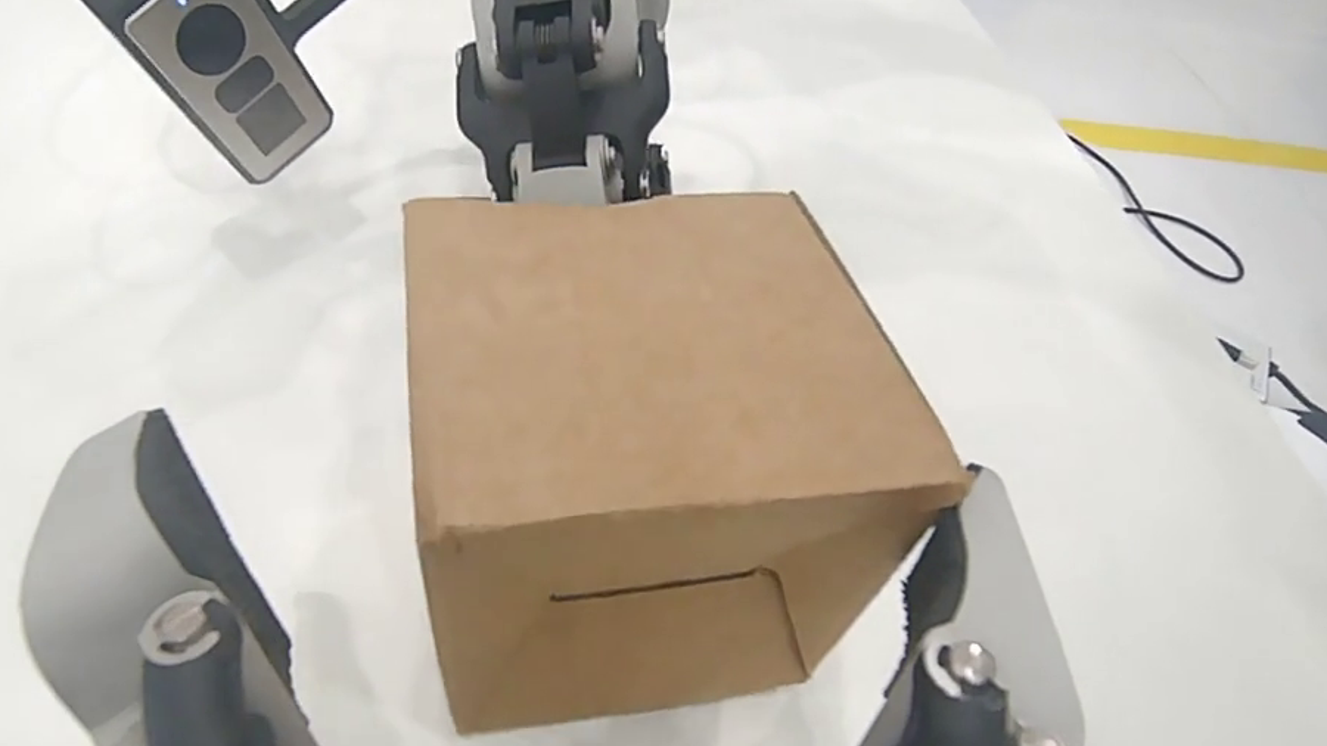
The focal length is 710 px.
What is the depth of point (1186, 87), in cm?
165.3
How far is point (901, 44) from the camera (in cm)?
38.0
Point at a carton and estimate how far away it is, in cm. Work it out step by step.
Position in the image: (634, 382)
Endpoints: (413, 469), (950, 439)
Size in pixels = √((950 - 413)² + (469 - 439)²) = 538 px
Physical size ≈ 7.9 cm
Depth = focal length · physical size / size in pixels = 710 · 7.9 / 538 = 10.4 cm
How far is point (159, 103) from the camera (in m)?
0.287
